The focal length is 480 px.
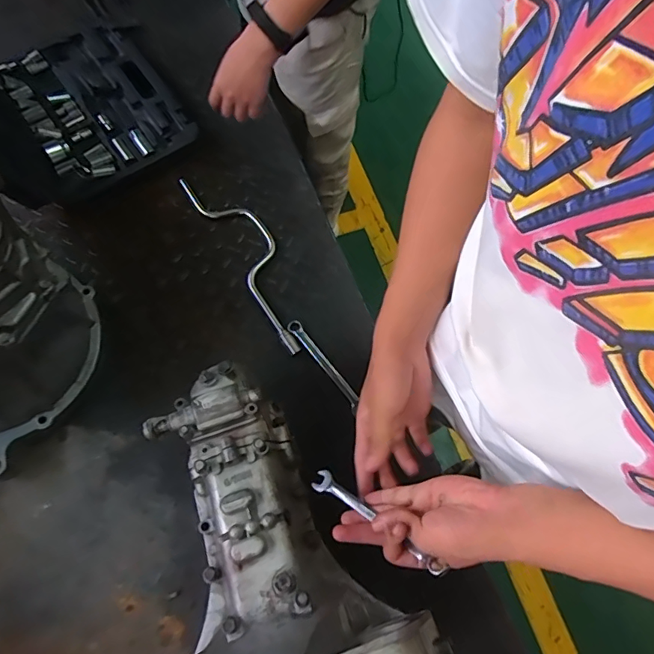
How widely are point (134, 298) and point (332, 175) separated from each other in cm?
65.8

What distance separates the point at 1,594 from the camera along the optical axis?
0.643 m

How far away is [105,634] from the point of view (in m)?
0.636

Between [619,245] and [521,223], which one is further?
[521,223]

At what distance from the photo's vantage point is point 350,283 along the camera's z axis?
0.836 meters

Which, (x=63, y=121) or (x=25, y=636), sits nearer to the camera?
(x=25, y=636)

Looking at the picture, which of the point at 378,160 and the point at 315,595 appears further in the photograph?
the point at 378,160

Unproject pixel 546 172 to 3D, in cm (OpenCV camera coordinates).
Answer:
(12.2, -8.6, 26.8)

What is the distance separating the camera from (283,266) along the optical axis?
839 millimetres

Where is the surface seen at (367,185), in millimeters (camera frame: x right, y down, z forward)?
(141, -498, 1697)

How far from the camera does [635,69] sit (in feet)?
0.672

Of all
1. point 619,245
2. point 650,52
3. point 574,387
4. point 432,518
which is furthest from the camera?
point 432,518

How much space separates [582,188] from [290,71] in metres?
0.832

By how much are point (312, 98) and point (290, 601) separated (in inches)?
35.98

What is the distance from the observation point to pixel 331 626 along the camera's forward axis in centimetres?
46.2

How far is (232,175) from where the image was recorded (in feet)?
2.933

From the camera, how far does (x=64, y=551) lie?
666 millimetres

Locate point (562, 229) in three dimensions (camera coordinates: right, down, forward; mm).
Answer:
(136, -56, 277)

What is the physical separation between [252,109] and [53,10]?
60.2cm

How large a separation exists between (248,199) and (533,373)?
664mm

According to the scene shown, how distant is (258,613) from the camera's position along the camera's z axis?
475 mm

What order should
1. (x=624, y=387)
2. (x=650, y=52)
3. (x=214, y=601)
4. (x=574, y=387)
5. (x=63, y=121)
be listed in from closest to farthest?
1. (x=650, y=52)
2. (x=624, y=387)
3. (x=574, y=387)
4. (x=214, y=601)
5. (x=63, y=121)

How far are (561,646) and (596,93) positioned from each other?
143.2 centimetres
